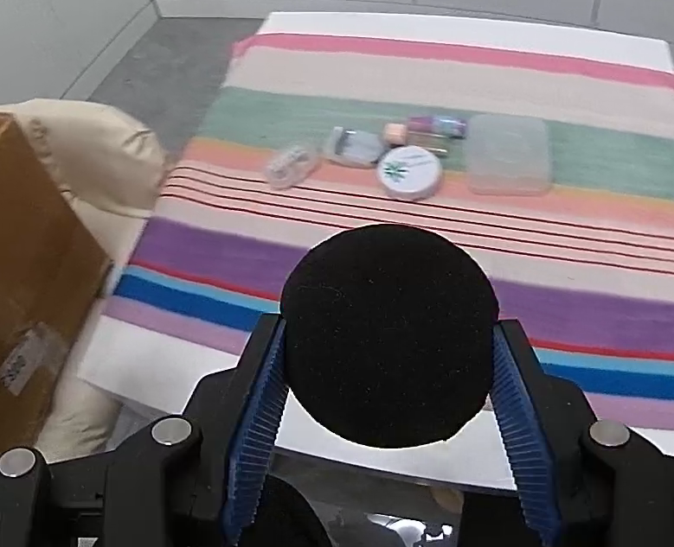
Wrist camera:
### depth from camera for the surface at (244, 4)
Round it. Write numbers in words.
One hundred forty-five centimetres

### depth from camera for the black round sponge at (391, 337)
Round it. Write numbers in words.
Twelve centimetres

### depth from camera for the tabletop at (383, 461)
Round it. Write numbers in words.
Thirty-seven centimetres

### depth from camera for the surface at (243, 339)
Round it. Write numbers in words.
Forty-four centimetres

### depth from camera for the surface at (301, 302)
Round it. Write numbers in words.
Twelve centimetres

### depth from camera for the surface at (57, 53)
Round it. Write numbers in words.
One hundred twenty-six centimetres

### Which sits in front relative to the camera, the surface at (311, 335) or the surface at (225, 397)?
The surface at (225, 397)

